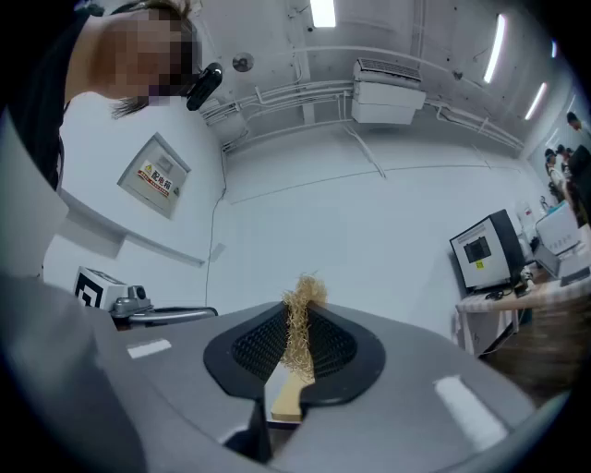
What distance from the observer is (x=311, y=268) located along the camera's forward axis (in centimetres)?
100.8

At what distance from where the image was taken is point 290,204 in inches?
49.84

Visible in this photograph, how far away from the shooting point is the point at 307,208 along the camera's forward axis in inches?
48.01

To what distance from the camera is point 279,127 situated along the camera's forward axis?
164.8cm

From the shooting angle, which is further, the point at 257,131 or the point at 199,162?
the point at 257,131

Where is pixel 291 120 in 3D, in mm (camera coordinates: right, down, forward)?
(-81, -1510, 1587)

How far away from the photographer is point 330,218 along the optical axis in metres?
1.14

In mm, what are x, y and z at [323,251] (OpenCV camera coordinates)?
(199, 146, 1039)

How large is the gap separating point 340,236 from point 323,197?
406 mm

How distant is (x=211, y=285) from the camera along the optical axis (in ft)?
3.50

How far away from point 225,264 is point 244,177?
101.2cm

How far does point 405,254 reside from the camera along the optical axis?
90.6 cm

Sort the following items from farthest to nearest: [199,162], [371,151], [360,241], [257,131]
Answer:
[257,131] > [371,151] > [199,162] > [360,241]

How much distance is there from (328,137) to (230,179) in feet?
4.46

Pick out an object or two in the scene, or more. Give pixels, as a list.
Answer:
- scrubber [300,323]

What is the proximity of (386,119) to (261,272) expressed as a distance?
86.82 inches

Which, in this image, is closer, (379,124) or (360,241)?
(360,241)

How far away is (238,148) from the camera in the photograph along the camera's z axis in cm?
168.9
